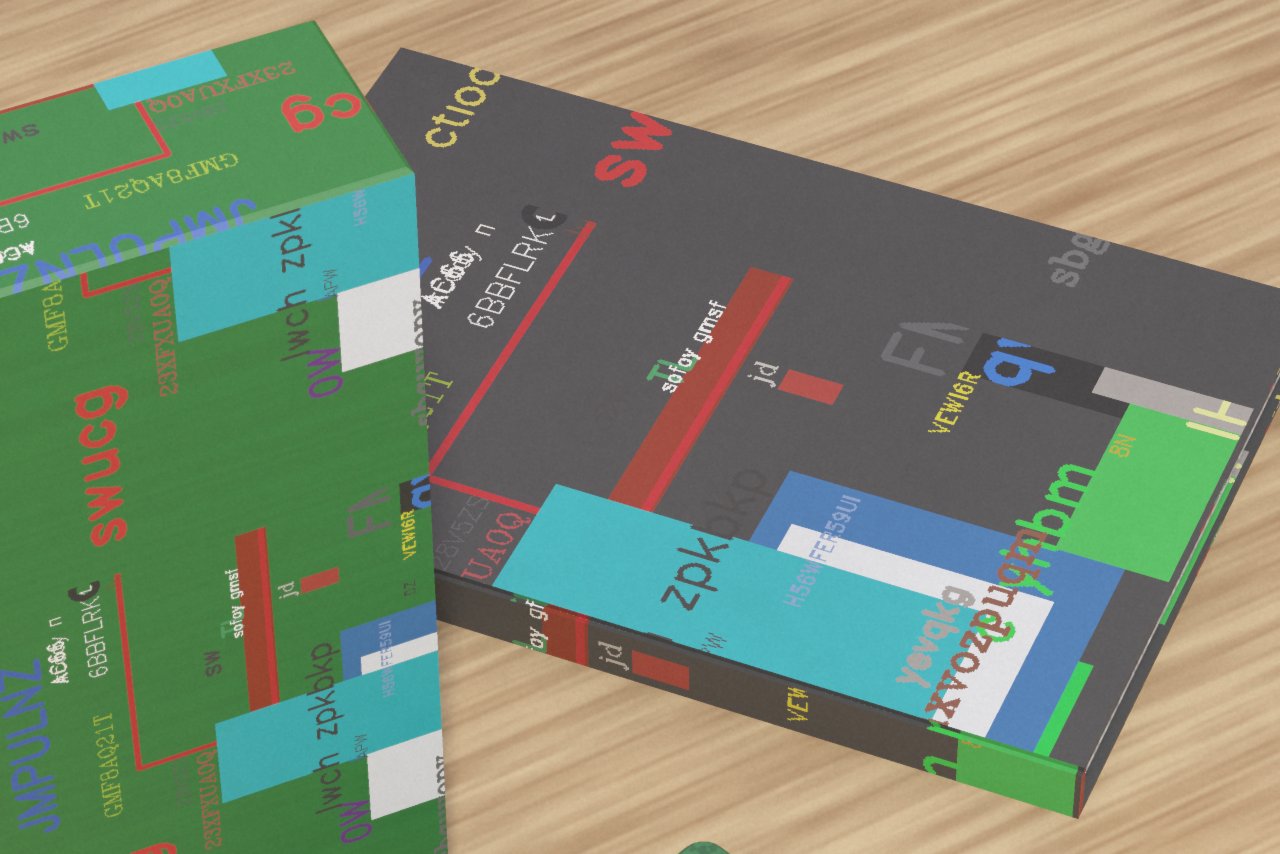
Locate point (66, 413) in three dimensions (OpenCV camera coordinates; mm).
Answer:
(-76, -2, 649)

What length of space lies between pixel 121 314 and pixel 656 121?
27.0cm

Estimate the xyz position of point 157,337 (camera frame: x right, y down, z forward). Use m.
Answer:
(-0.063, -0.012, 0.647)

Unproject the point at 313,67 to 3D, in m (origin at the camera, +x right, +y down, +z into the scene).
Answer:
(-0.044, -0.048, 0.663)

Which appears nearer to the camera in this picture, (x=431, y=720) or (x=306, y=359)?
(x=306, y=359)

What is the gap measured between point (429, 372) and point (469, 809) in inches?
3.62

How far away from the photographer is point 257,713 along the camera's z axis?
70.3cm

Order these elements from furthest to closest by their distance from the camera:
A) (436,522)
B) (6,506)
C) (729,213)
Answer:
(729,213) > (436,522) > (6,506)

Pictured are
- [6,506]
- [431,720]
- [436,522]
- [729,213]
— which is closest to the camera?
[6,506]

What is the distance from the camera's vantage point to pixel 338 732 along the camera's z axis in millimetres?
713

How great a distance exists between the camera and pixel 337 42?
3.062 feet

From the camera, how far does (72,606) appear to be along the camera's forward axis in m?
0.673

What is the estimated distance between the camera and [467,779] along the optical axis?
79.8 centimetres

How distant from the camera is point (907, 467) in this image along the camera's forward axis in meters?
0.833

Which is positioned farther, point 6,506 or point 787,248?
point 787,248

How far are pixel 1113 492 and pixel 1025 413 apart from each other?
0.024 metres

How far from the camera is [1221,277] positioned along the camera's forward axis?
0.867 metres

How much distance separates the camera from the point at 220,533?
0.676m

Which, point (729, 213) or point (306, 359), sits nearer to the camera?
point (306, 359)

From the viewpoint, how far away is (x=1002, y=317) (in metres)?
0.860

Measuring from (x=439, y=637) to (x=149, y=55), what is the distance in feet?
0.536

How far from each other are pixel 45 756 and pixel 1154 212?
11.23 inches

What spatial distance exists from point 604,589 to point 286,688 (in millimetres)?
120
